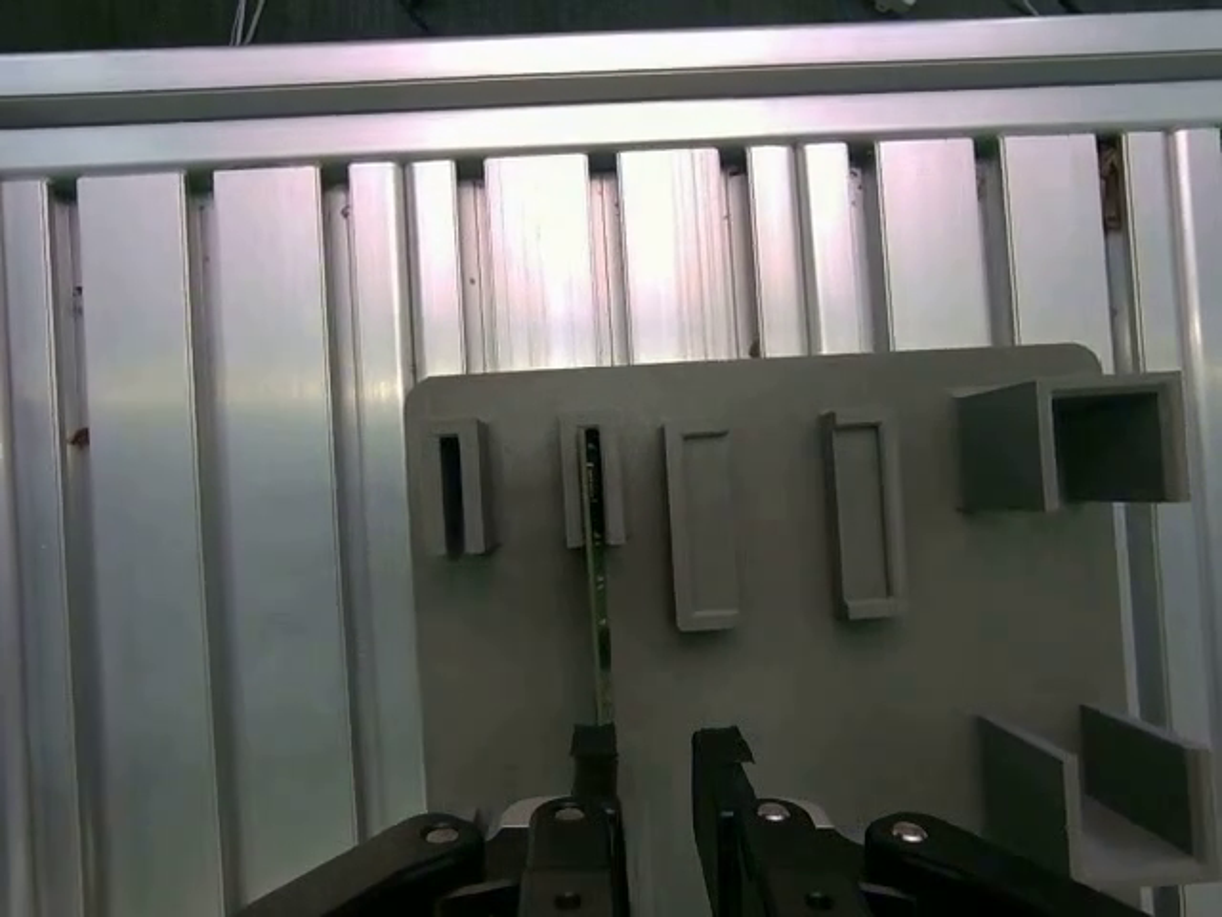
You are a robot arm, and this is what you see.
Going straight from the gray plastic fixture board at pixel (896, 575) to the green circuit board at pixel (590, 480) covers 88 mm.
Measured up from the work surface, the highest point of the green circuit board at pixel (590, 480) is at 28 mm.
